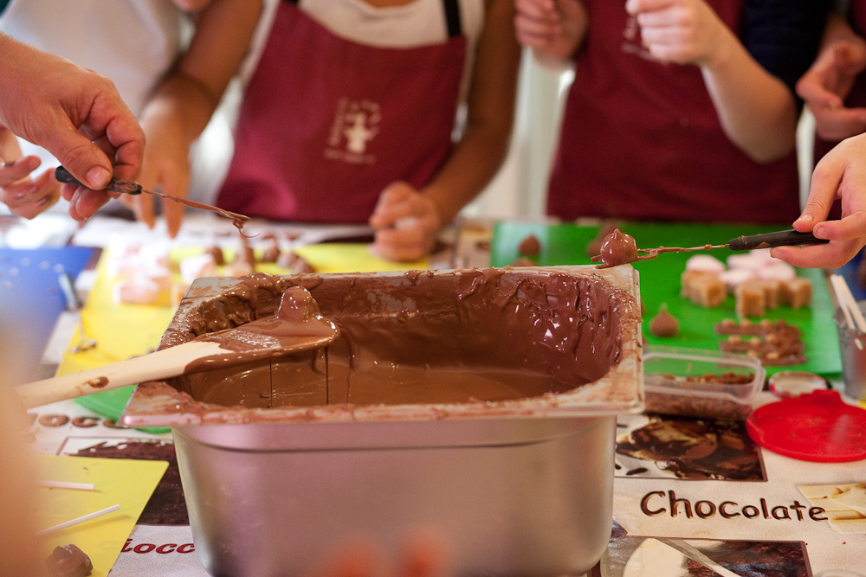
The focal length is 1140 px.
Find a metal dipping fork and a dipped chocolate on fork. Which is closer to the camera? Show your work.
Metal dipping fork: pixel (77, 310), depth ≈ 106.5 cm
Dipped chocolate on fork: pixel (630, 251), depth ≈ 78.8 cm
Depths: 78.8 < 106.5
Answer: dipped chocolate on fork
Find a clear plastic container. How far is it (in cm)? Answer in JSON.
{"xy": [701, 382], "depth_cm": 85.4}
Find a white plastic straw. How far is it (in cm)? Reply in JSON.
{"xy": [79, 520], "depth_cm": 75.6}
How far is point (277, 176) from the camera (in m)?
1.313
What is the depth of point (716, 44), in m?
1.054
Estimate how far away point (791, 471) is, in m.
0.798
